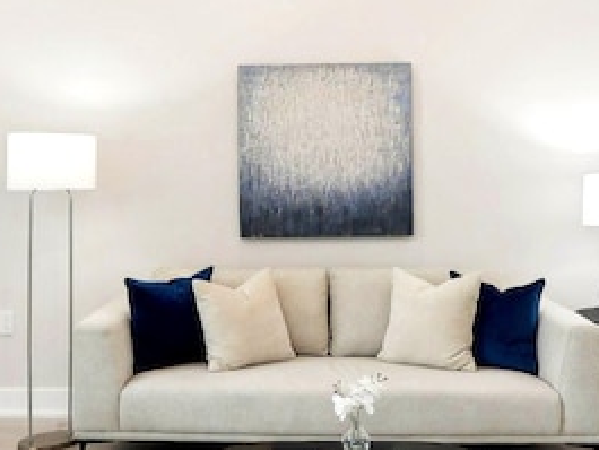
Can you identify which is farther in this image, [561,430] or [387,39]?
[387,39]

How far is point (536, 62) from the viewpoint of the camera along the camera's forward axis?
383cm

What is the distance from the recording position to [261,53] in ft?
12.5

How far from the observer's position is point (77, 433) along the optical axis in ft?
10.0

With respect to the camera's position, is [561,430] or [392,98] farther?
[392,98]

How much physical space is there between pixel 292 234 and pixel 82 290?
1.15 meters

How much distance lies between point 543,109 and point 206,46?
1.79 m

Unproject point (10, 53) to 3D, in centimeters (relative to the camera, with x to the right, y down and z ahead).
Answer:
(-152, -91, 380)

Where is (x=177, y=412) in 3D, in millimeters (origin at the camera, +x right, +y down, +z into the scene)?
(-498, 759, 3027)

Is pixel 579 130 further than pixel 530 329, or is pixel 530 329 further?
pixel 579 130

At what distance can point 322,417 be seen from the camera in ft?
9.86

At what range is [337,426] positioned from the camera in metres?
3.01

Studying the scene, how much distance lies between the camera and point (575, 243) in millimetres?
3874

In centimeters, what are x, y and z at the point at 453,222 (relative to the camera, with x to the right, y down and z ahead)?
(80, -2, 387)

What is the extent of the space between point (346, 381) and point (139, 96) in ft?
6.03

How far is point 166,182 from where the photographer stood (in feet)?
12.6

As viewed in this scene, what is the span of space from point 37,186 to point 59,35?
3.26 feet

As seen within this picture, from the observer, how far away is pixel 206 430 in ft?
9.99

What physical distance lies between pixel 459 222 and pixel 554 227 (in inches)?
19.3

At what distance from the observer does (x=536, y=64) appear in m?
3.83

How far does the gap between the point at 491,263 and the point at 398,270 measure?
2.03 feet
